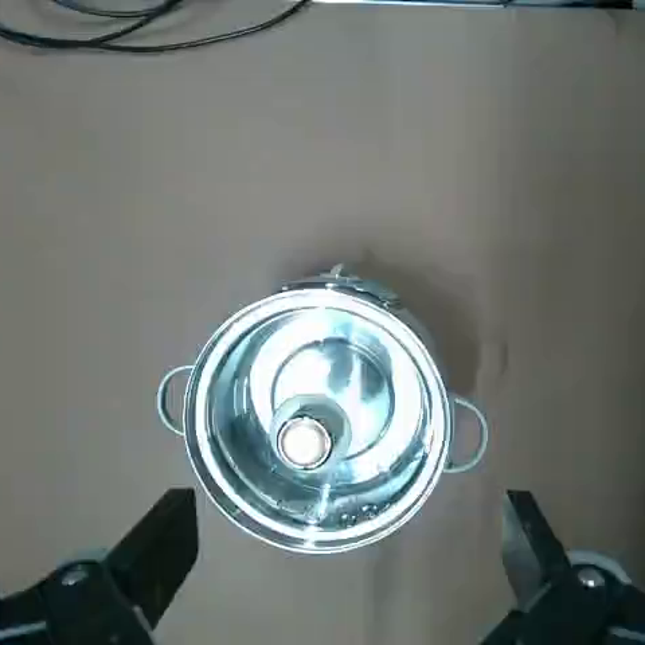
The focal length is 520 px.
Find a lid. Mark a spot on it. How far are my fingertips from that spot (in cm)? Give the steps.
Where the fingertips would meet: at (353, 499), depth ≈ 15.6 cm
Lid: at (317, 413), depth ≈ 42.5 cm
Ahead = object depth - fingertip depth = 42.5 - 15.6 = 26.9 cm
Right of the fingertips ≈ -4.3 cm
Down from the fingertips ≈ 1.7 cm
Total distance = √(ahead² + right² + down²) = √(26.9² + (-4.3)² + 1.7²) = 27.3 cm
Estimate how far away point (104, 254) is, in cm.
60.8
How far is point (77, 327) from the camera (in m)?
0.617
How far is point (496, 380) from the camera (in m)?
0.594
